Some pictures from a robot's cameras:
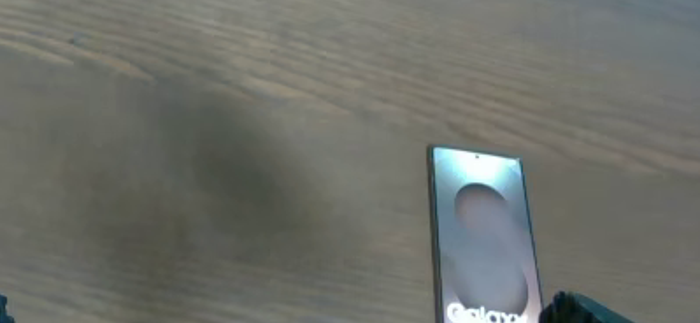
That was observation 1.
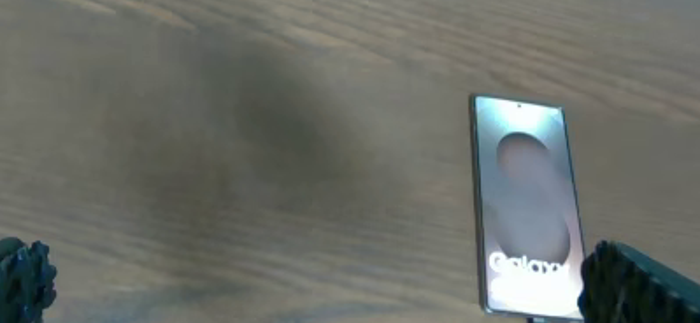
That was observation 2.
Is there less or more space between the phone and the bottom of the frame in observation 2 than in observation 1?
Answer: more
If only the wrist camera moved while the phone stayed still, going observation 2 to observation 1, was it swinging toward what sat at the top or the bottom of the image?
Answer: the top
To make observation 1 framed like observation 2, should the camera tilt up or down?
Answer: down
